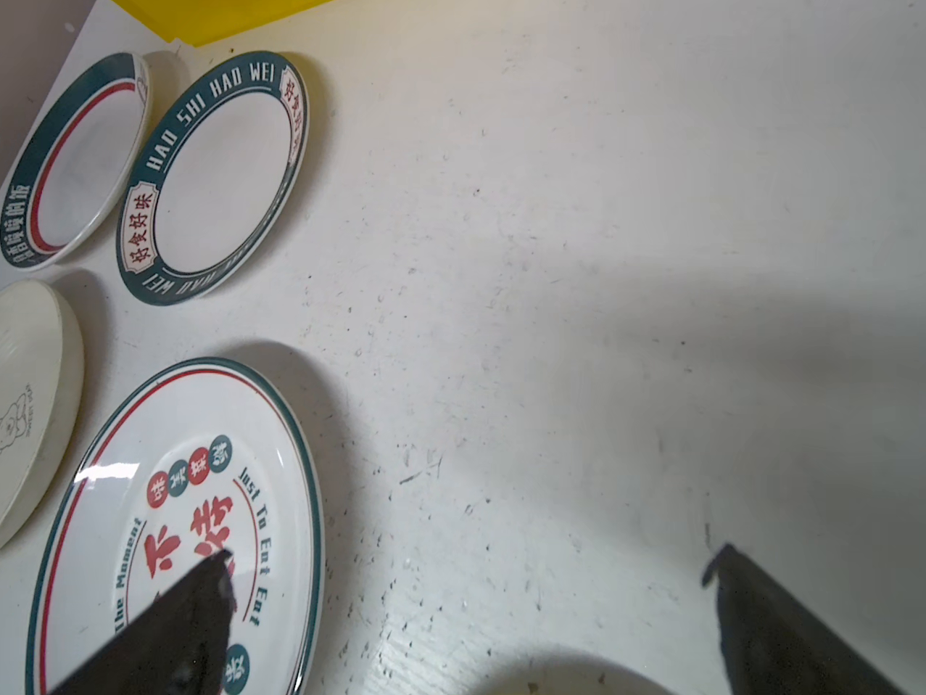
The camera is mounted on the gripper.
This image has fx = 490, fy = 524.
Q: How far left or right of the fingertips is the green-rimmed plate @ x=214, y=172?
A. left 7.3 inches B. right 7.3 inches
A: A
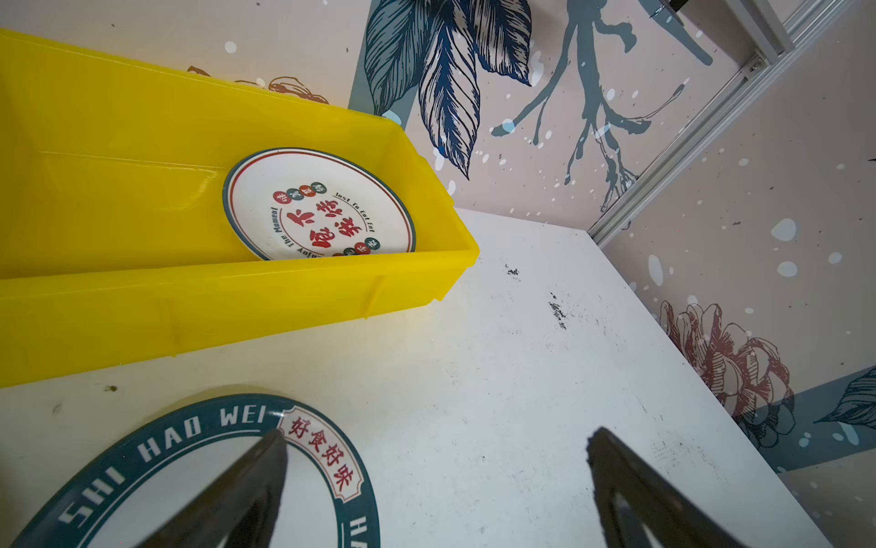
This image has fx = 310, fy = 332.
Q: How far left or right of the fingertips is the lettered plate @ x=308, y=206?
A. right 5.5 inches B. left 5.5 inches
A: B
